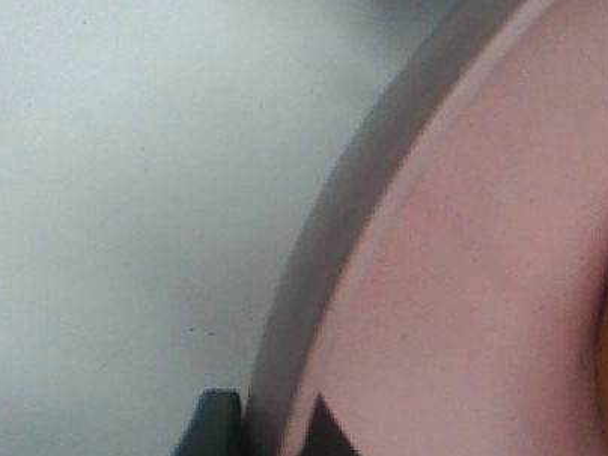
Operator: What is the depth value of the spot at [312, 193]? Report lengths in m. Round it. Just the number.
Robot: 0.26
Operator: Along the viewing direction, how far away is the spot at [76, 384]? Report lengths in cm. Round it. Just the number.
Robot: 22
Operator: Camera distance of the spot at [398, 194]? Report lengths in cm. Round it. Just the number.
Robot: 9
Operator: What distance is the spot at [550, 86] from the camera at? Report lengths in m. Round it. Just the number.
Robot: 0.12
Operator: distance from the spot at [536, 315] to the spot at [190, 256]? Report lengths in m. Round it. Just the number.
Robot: 0.12
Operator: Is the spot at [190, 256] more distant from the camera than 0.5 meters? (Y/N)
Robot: N
